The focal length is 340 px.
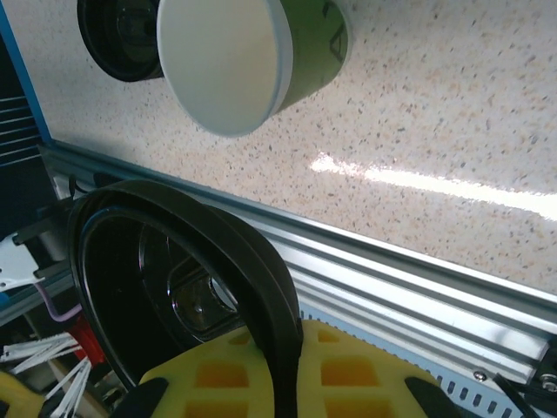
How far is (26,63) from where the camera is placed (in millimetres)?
548

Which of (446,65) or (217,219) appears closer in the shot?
(217,219)

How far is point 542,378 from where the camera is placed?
0.848ft

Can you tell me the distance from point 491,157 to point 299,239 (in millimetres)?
187

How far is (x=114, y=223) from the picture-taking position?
0.109 meters

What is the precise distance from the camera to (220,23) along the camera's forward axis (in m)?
0.167

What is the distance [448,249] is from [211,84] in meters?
0.209

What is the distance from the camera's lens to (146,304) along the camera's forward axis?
0.134 meters

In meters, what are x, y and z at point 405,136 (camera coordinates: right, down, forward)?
(0.091, -0.055, 0.246)

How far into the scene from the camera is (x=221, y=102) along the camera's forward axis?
0.190 metres

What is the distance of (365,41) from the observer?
9.24 inches

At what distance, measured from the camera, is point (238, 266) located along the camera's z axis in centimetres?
7.7

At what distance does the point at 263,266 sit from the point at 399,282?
0.254 metres

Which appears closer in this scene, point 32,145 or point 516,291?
point 516,291

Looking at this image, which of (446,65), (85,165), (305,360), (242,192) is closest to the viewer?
(305,360)

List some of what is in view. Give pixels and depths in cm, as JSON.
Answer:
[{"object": "green paper cup", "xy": [306, 54], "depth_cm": 17.7}]

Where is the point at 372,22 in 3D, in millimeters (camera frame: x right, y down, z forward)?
(62, -128, 227)

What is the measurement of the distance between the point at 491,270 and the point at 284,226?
18.8 cm
